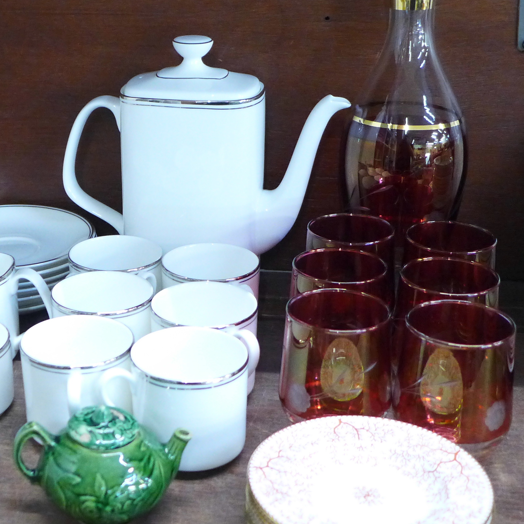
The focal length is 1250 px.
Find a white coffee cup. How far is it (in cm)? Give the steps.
Location: (191, 390)
Endpoints: (151, 333), (236, 454)
Span in the image = sqrt((236 - 151)^2 + (454 - 333)^2) = 148 px
Actual span ≈ 8.8 cm
Distance = focal length * actual span / span in the image = 1250 * 8.8 / 148 = 74.3 cm
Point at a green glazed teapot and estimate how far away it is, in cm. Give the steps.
Location: (101, 466)
Endpoints: (13, 458), (176, 471)
Span in the image = sqrt((176 - 13)^2 + (471 - 458)^2) = 164 px
Actual span ≈ 9.0 cm
Distance = focal length * actual span / span in the image = 1250 * 9.0 / 164 = 68.6 cm
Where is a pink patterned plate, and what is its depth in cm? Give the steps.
Location: (371, 488)
Endpoints: (247, 469), (492, 505)
Span in the image = sqrt((492 - 247)^2 + (505 - 469)^2) = 248 px
Actual span ≈ 13.8 cm
Distance = focal length * actual span / span in the image = 1250 * 13.8 / 248 = 69.6 cm
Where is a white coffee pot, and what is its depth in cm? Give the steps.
Location: (199, 157)
Endpoints: (71, 133), (309, 176)
Span in the image = sqrt((309 - 71)^2 + (176 - 133)^2) = 242 px
Actual span ≈ 17.4 cm
Distance = focal length * actual span / span in the image = 1250 * 17.4 / 242 = 89.9 cm
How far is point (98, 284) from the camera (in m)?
0.855
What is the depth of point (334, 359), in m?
0.735
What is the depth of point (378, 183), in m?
0.884
